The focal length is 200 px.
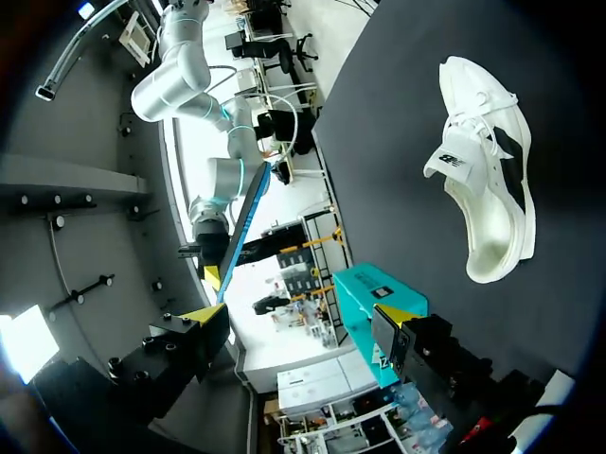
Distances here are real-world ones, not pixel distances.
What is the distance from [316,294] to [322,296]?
0.315ft

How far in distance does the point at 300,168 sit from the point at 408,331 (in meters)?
3.174

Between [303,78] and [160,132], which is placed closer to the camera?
[160,132]

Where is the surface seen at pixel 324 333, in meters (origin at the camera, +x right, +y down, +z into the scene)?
(0.416, 1.819, 3.249)

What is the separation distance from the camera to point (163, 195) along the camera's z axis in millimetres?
2618

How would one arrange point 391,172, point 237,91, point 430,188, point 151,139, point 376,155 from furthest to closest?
point 237,91
point 151,139
point 376,155
point 391,172
point 430,188

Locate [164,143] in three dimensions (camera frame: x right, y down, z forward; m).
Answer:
(-2.265, -1.472, 2.501)

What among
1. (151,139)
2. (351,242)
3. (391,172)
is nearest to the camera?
(391,172)

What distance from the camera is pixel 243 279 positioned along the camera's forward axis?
3302mm

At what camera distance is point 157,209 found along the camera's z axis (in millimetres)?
2612

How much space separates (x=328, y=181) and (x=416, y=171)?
65.9 cm

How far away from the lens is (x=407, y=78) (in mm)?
258

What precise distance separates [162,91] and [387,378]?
0.925 metres

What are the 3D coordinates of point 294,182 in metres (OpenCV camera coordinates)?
(-0.099, -0.805, 3.153)

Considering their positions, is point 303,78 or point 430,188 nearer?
point 430,188

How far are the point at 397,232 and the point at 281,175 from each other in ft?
8.219

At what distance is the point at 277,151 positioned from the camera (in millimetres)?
2880

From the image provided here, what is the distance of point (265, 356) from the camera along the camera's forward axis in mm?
3204

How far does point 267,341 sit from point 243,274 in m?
1.502

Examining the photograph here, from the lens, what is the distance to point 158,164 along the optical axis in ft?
8.335

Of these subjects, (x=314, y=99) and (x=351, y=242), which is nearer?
(x=351, y=242)

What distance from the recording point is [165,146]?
8.246ft

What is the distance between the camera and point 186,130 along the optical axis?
2.864 metres
